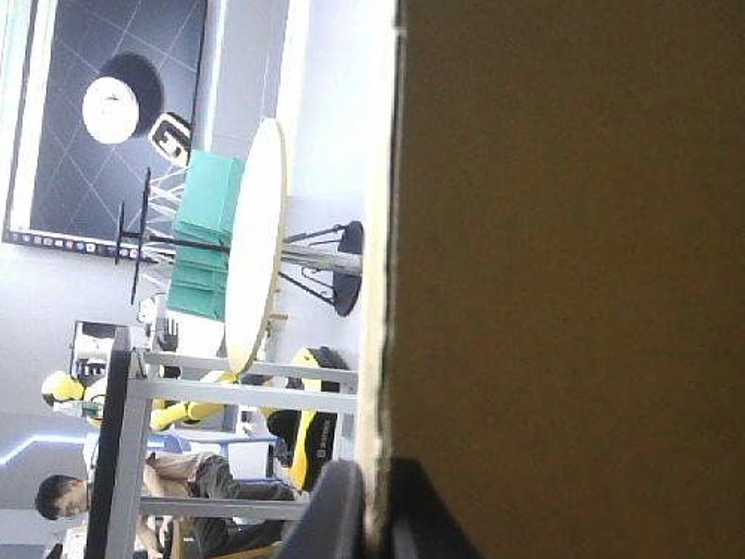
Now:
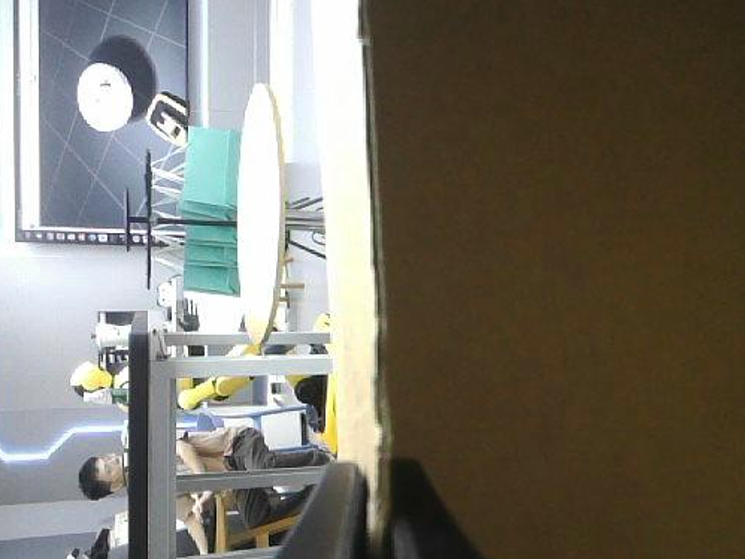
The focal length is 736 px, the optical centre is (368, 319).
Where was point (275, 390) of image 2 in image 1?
[245, 419]
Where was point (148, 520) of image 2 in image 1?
[107, 538]
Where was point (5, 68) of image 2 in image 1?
[14, 70]
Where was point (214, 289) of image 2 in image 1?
[197, 311]
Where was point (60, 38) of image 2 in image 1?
[73, 48]
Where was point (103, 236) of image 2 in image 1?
[91, 246]
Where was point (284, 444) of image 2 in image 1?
[249, 475]
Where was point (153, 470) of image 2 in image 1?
[118, 486]
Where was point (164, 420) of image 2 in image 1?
[136, 438]
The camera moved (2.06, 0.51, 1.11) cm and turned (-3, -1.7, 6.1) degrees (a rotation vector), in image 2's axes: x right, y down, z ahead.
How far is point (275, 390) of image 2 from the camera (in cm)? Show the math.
Match in image 1: (245, 419)
Lens distortion: small
Without the rotation = (245, 419) rotated by (3, 1.7, -6.1) degrees = (277, 391)
Parallax in x = 277 - 275 = 2 px, too small to triangulate
Depth ≈ 518.6 cm
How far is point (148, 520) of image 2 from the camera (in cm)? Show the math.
Match in image 1: (107, 538)
Lens distortion: small
Without the rotation = (107, 538) rotated by (3, 1.7, -6.1) degrees = (157, 519)
Parallax in x = 157 - 148 = 9 px, too small to triangulate
Depth ≈ 203.2 cm
